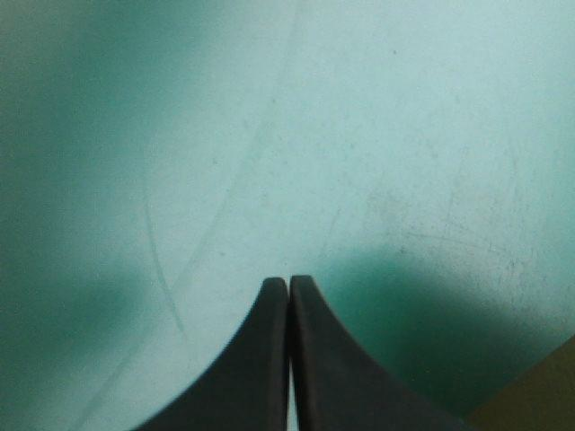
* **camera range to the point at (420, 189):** 0.316 m
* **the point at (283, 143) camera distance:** 0.270 m
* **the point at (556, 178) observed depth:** 0.391 m
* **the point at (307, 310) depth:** 0.096 m
